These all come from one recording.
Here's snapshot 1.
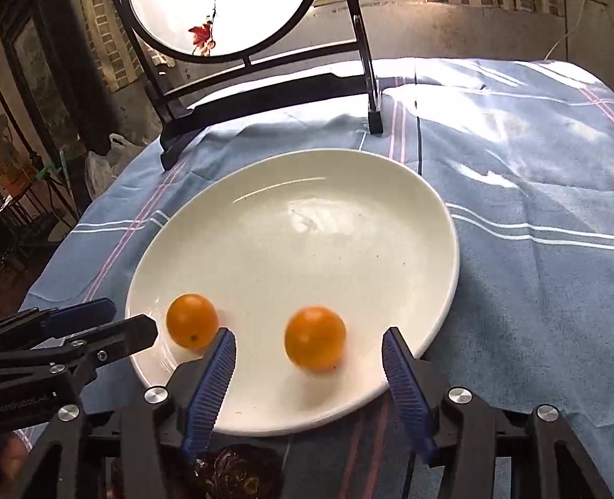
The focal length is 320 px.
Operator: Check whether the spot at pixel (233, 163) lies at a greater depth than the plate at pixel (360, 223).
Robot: Yep
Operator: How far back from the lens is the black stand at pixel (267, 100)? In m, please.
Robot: 0.442 m
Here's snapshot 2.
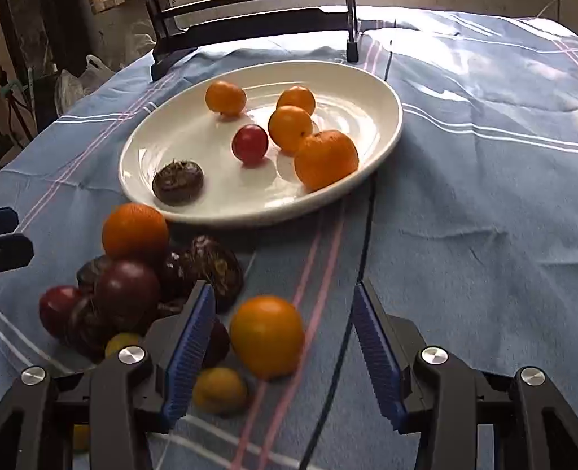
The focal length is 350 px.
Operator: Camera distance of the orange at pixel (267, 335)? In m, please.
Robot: 0.155 m
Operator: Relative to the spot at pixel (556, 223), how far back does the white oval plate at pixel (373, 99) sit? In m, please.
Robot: 0.106 m
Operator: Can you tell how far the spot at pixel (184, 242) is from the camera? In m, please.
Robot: 0.227 m
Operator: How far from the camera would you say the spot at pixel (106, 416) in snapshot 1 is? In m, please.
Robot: 0.069 m
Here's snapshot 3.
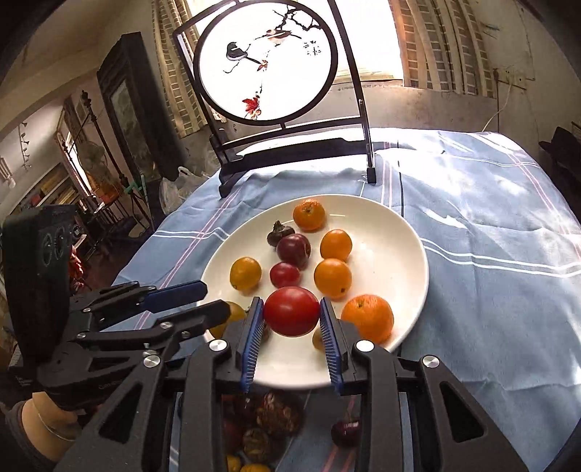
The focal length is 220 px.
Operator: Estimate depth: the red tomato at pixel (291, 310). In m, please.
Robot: 0.117 m
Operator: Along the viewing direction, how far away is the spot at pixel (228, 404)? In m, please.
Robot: 0.145 m
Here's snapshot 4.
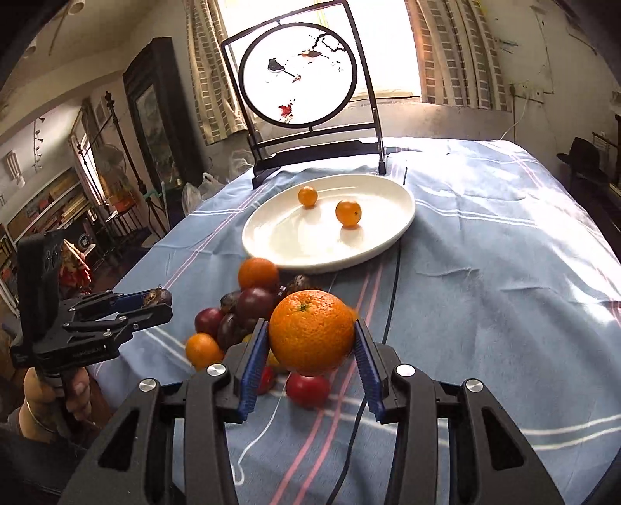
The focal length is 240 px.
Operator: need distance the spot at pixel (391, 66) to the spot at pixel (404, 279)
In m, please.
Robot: 1.215 m
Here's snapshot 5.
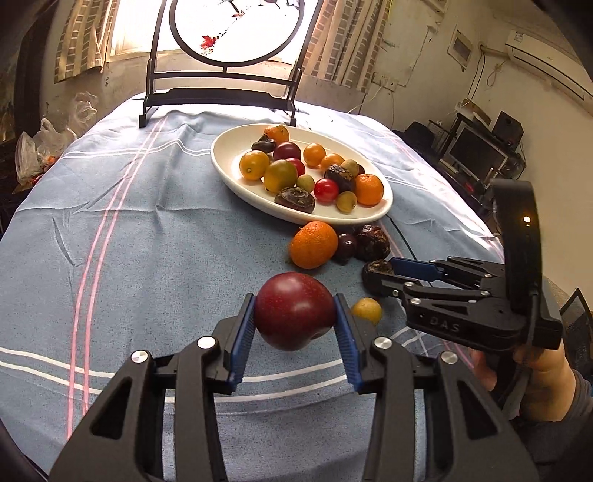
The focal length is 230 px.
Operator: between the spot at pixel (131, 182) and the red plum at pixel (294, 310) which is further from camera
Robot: The spot at pixel (131, 182)
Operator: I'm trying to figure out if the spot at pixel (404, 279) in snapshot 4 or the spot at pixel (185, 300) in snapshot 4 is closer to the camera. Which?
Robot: The spot at pixel (404, 279) in snapshot 4
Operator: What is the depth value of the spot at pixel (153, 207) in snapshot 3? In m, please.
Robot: 1.568 m
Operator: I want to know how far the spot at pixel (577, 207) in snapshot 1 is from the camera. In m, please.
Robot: 0.207 m
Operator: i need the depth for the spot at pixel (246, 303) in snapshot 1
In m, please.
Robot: 0.235 m
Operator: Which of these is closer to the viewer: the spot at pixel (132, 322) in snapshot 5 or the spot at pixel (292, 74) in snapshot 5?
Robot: The spot at pixel (132, 322) in snapshot 5
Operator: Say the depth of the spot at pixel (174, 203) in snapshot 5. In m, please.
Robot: 0.216 m
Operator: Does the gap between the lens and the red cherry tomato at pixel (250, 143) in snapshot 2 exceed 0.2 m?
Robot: Yep
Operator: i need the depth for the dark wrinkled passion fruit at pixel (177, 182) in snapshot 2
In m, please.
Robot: 0.257 m
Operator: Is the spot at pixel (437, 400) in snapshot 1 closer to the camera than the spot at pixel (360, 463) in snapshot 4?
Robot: Yep
